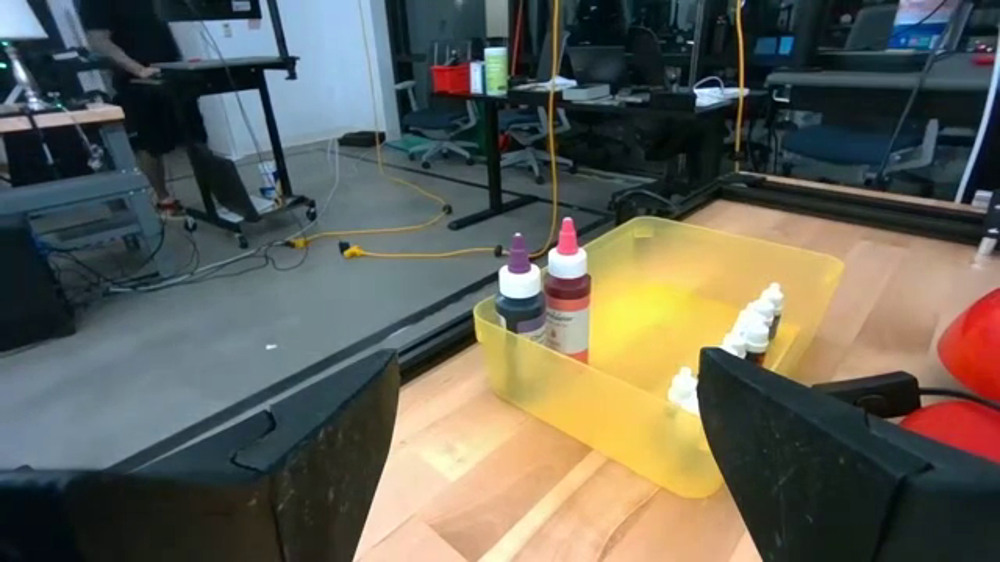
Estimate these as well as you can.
Along the gripper's pointing direction, would the dark red bottle at x=566, y=305 lie beyond a 20 inches advance? (Y/N)
N

How close are the fingertips to the purple bottle at x=519, y=297, distance-wise (inches)?
8.9 inches

does the gripper need to shift left to line up with the dark red bottle at x=566, y=305
(Y/N)
N

